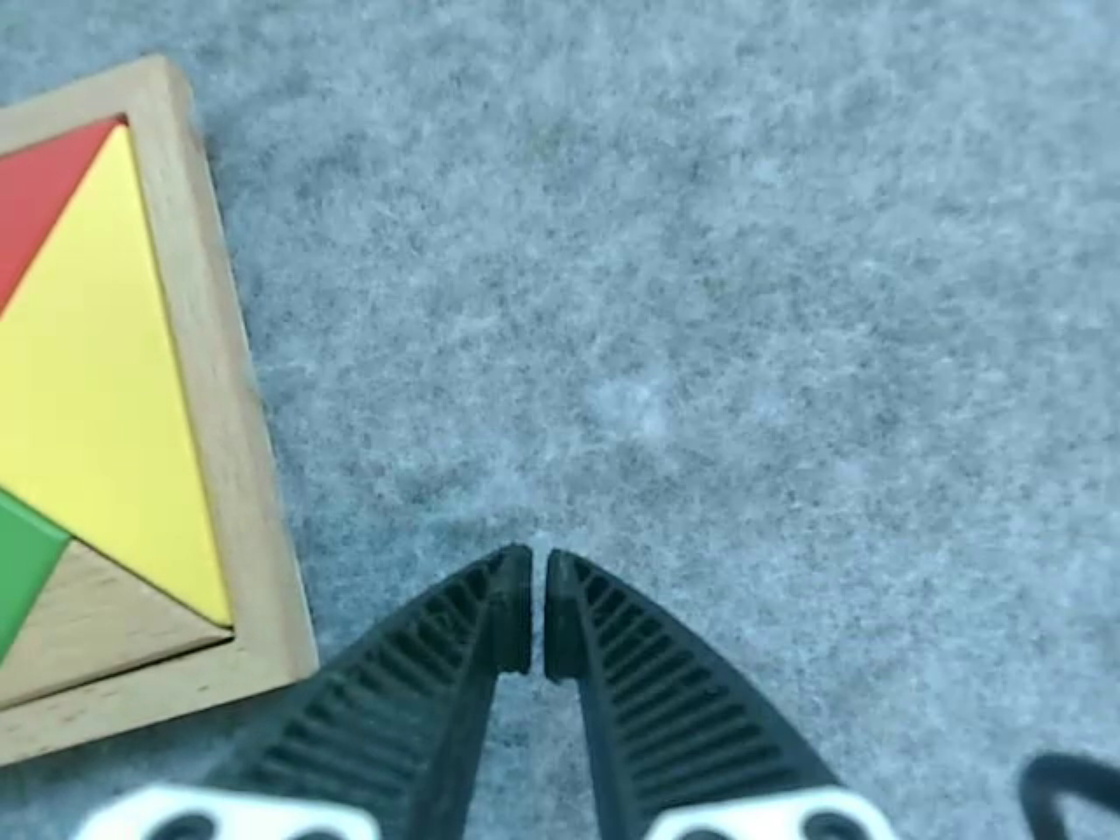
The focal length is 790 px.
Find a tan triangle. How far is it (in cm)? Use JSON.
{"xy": [95, 625], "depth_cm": 13.5}
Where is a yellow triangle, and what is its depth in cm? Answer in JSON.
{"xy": [98, 455], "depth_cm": 13.9}
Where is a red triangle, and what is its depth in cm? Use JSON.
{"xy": [41, 175], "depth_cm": 14.9}
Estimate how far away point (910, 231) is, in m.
0.140
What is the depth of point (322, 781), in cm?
8.2
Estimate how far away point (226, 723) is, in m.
0.141
